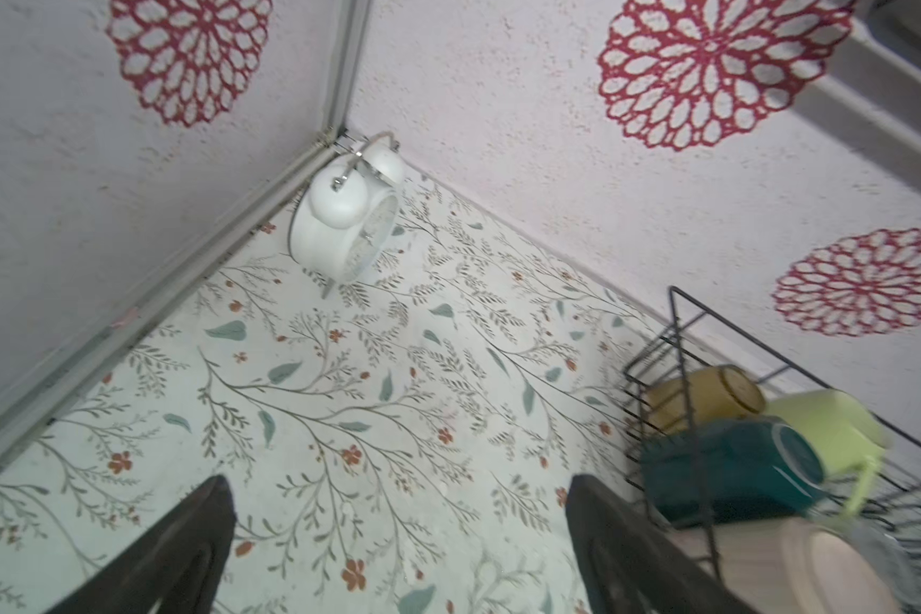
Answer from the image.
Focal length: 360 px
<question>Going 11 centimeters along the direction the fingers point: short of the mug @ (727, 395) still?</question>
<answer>Yes.</answer>
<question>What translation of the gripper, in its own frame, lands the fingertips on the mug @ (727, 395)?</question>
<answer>The gripper should go 30.6 centimeters right, 15.0 centimeters down and 20.1 centimeters forward.</answer>
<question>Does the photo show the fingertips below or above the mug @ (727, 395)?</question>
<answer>The fingertips appear below the mug @ (727, 395) in the photo.</answer>
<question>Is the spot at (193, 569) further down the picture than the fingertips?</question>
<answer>Yes.</answer>
